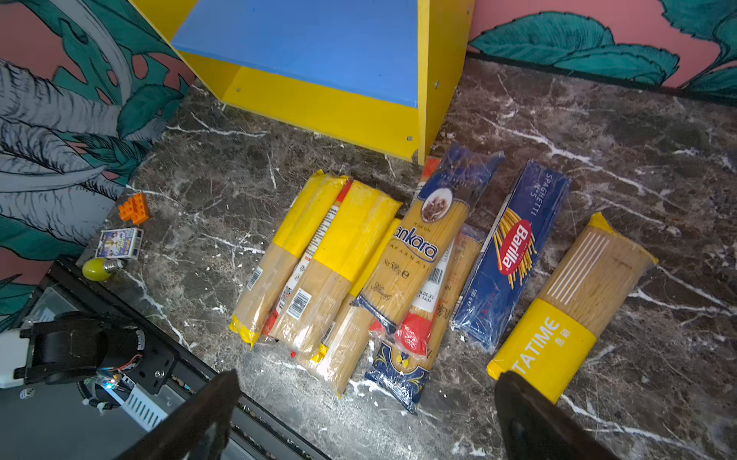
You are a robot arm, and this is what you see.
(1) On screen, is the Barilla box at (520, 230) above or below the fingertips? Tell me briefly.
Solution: The Barilla box at (520, 230) appears above the fingertips in the 2D image.
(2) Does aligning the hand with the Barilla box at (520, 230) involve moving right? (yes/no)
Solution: Yes
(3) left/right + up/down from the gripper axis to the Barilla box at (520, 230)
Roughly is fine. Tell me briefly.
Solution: You'd move 226 millimeters right and 70 millimeters down.
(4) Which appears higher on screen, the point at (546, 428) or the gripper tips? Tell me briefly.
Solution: In the image, the gripper tips appear higher than the point at (546, 428).
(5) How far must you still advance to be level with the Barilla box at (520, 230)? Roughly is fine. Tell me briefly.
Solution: I'd say 270 millimeters.
